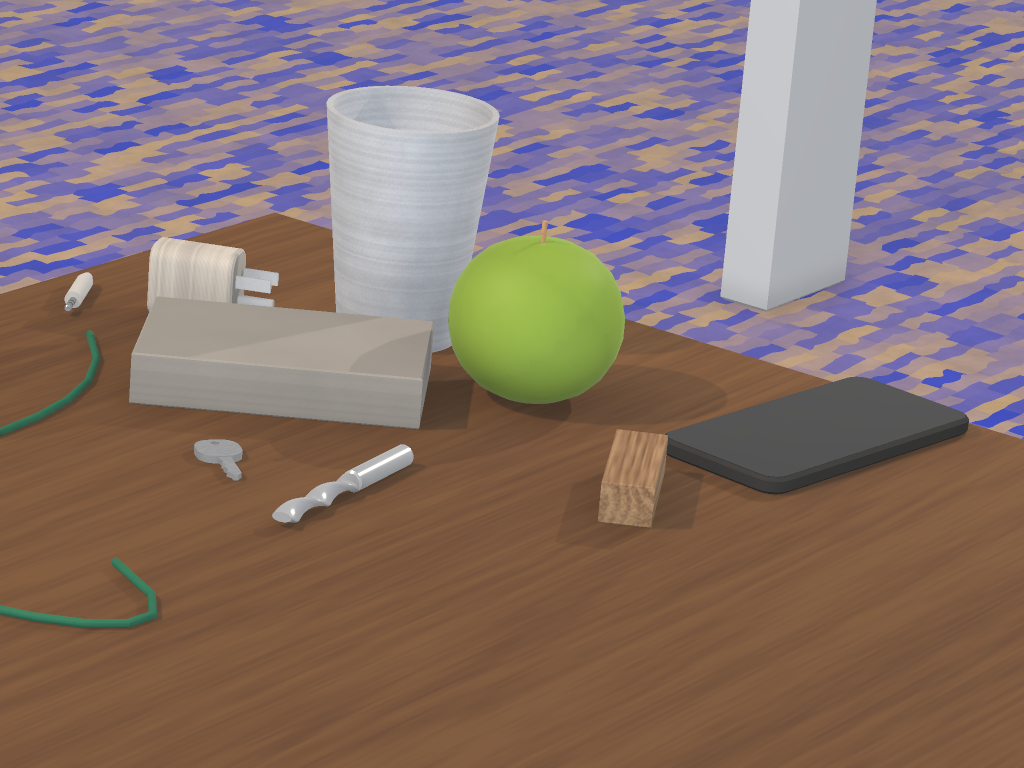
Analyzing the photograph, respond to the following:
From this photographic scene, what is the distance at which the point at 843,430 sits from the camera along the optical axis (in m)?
1.80

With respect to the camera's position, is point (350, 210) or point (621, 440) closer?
point (621, 440)

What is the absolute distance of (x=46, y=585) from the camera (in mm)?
1570

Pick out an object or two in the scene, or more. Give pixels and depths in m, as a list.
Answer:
- block (633,478): 1.685 m
- box (282,362): 1.774 m

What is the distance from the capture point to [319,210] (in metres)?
4.84

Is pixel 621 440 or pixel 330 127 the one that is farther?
pixel 330 127

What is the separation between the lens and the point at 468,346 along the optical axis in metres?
1.80

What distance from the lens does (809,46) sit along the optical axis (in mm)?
4509

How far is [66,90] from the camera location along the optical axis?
5.26m

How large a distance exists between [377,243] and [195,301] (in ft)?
0.30

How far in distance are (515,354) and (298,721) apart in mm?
358

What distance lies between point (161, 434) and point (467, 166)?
0.21 metres

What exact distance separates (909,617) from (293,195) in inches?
130.81

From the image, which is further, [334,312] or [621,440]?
[334,312]

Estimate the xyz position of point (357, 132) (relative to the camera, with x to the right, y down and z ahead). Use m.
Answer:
(-0.073, -0.119, 1.834)

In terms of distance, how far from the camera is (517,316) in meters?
1.78

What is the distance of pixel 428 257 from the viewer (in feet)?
6.09

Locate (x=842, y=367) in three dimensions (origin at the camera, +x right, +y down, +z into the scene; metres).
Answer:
(0.377, -0.019, 4.424)
